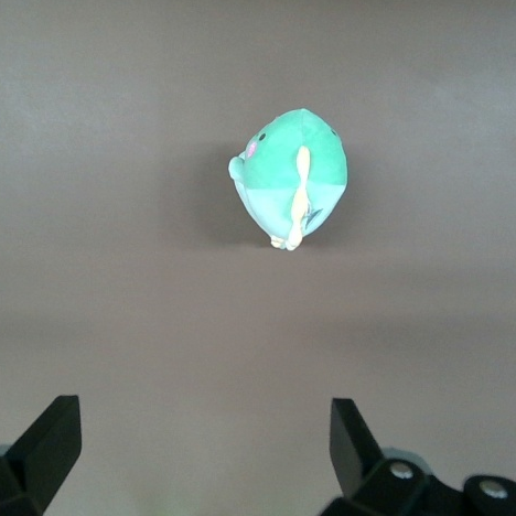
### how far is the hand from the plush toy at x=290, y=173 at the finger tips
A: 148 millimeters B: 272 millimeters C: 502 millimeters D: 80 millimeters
B

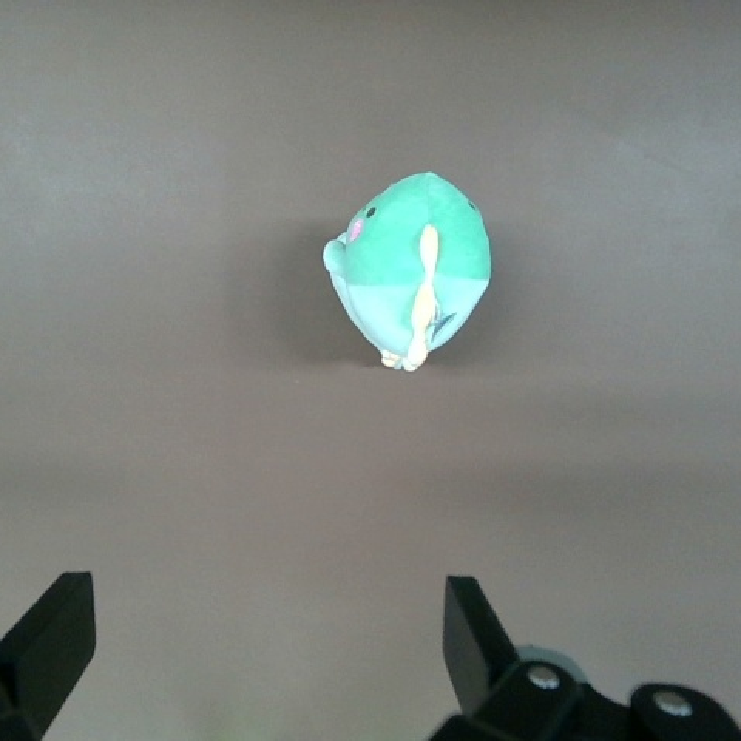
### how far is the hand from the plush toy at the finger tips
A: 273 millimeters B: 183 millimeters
A

